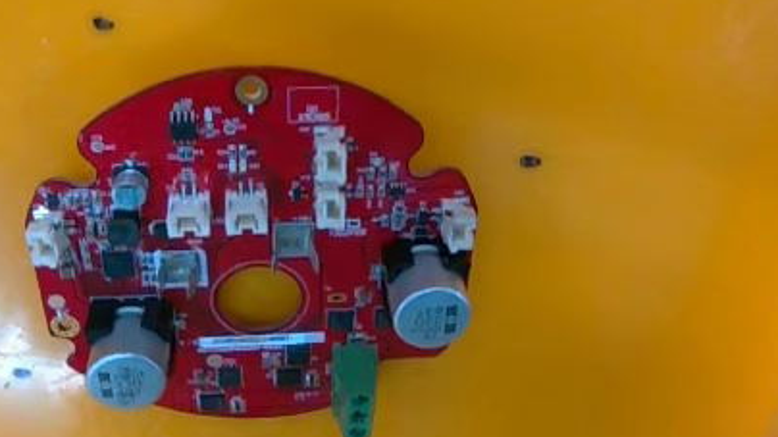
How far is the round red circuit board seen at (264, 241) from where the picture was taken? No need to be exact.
around 15 cm
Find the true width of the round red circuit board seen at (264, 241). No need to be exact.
around 9 cm
